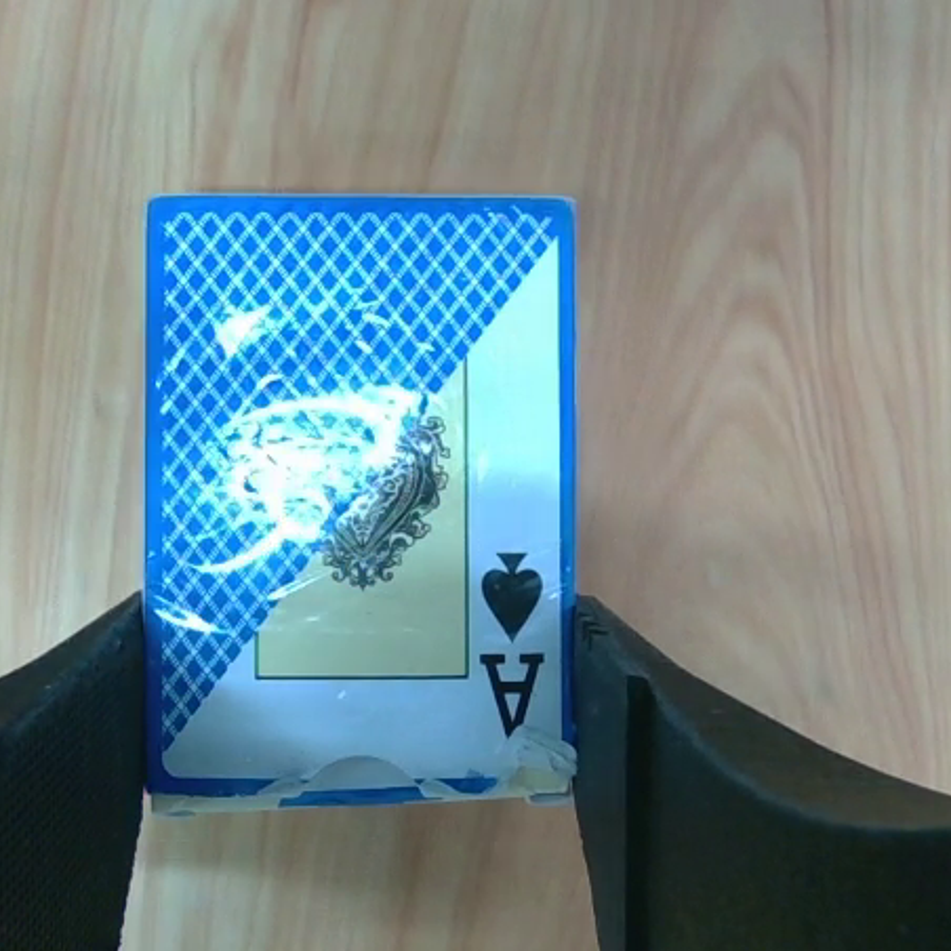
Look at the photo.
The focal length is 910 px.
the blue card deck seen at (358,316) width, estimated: 0.062 metres.
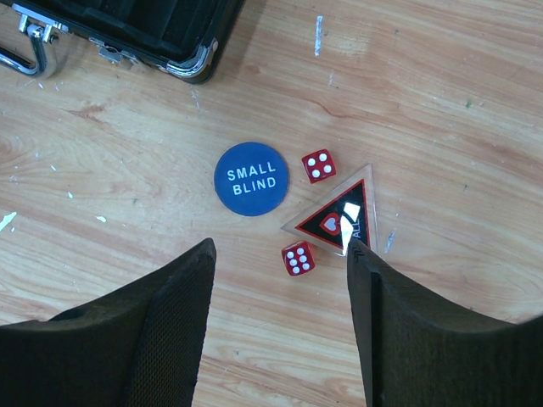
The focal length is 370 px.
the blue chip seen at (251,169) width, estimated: 0.047 metres.
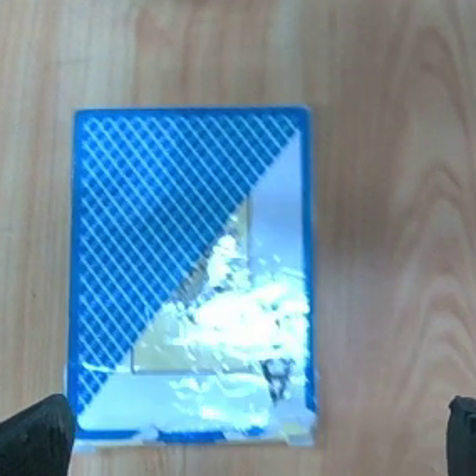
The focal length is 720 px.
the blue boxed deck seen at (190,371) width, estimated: 0.063 metres.
